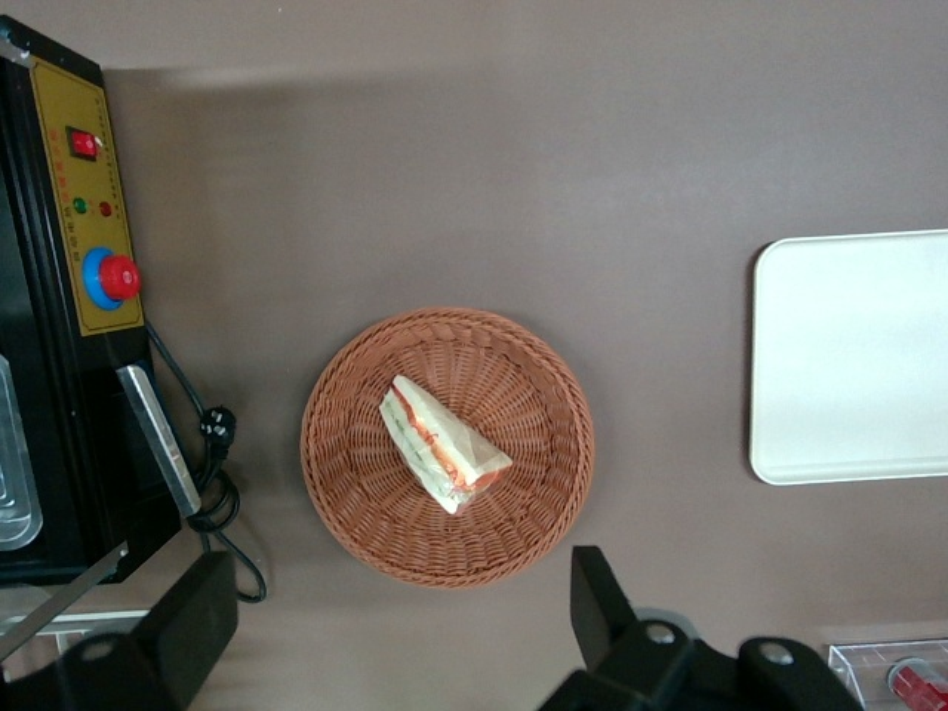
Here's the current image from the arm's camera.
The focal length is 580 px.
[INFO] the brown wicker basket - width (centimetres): 29.4
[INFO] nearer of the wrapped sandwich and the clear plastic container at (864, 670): wrapped sandwich
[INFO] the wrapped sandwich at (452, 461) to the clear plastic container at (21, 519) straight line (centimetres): 37.4
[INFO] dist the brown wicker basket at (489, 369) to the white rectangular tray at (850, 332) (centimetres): 38.5
